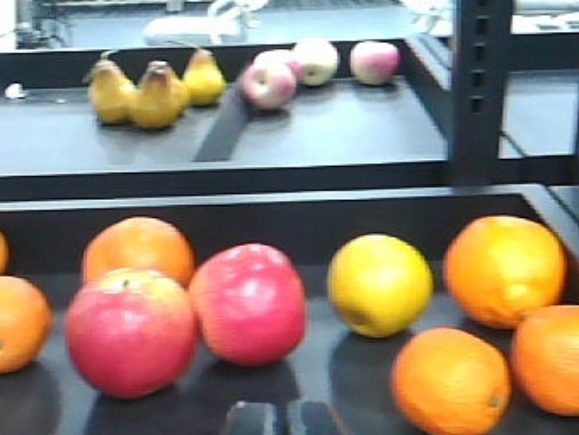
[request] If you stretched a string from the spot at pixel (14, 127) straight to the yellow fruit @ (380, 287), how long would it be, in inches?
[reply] ~33.4 in.
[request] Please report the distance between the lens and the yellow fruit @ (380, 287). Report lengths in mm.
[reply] ~662 mm.
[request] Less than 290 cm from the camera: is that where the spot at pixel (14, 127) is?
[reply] Yes.
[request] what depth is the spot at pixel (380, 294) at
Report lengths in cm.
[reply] ~66.1 cm.
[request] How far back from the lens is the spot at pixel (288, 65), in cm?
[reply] ~143.1 cm.
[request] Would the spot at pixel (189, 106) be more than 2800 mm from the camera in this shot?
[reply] No.
